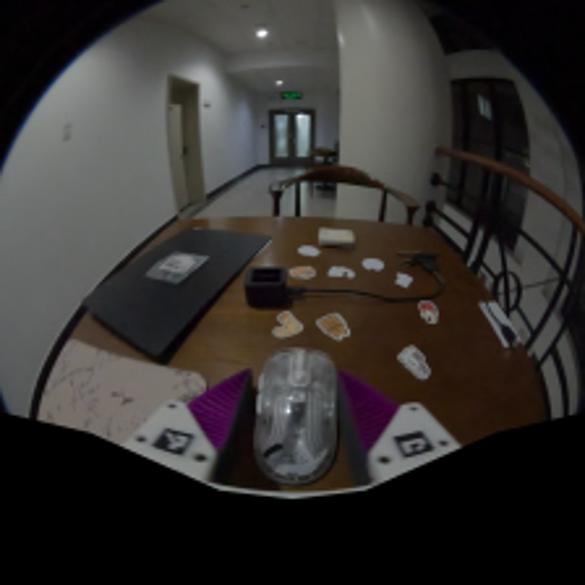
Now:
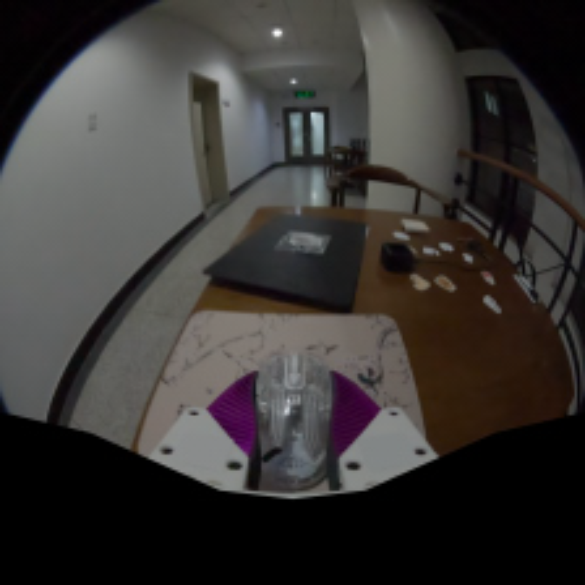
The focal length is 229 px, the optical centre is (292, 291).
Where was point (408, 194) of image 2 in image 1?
[374, 197]
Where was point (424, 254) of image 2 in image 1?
[327, 277]
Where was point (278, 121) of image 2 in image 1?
[263, 123]
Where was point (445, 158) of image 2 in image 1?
[420, 157]
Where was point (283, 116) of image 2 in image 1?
[269, 118]
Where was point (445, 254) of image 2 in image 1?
[365, 276]
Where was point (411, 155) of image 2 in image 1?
[381, 155]
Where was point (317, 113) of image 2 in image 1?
[303, 115]
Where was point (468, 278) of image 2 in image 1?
[385, 314]
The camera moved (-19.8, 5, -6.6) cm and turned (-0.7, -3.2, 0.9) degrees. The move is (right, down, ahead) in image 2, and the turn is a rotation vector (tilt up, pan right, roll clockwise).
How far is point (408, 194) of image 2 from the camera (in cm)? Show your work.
In image 1: (374, 197)
Lens distortion: too large to triangulate
Depth by eye ~ 143.7 cm
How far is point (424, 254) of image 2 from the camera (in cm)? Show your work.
In image 1: (327, 277)
Lens distortion: too large to triangulate
Depth by eye ~ 40.1 cm
